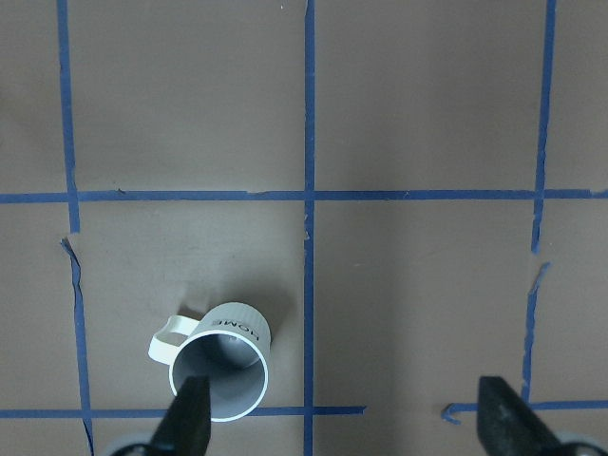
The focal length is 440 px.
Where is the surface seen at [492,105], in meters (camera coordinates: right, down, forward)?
(0.189, -0.126, 0.447)

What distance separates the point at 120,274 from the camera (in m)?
0.46

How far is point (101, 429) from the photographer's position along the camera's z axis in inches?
18.79

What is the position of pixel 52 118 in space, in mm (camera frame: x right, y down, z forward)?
(-250, -110, 434)

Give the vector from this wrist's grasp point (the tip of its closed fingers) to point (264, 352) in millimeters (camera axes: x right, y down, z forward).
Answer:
(-49, 50, 226)

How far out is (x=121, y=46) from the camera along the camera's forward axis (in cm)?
42.7

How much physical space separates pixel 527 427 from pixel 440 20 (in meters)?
0.42

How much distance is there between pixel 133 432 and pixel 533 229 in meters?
0.48

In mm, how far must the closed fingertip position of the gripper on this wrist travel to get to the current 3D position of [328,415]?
356

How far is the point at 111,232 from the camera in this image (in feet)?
1.48

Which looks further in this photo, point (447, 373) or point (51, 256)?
point (447, 373)

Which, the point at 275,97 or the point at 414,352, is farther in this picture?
the point at 414,352

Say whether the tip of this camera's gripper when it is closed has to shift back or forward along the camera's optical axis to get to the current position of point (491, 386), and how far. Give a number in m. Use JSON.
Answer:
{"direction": "back", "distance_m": 0.023}

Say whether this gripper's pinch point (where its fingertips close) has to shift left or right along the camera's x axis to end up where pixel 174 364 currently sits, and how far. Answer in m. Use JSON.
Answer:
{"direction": "left", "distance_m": 0.124}

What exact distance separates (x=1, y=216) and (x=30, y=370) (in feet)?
0.55

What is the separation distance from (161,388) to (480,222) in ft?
1.25

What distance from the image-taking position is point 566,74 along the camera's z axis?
0.45m

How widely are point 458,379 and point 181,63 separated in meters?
0.44

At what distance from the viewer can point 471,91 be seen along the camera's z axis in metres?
0.44

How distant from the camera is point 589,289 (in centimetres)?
47.5

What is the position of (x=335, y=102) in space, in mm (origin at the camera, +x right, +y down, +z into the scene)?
(29, -128, 441)

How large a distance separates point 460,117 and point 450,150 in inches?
1.35

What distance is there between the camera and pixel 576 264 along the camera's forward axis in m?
0.47

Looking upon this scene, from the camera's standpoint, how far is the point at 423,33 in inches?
17.14
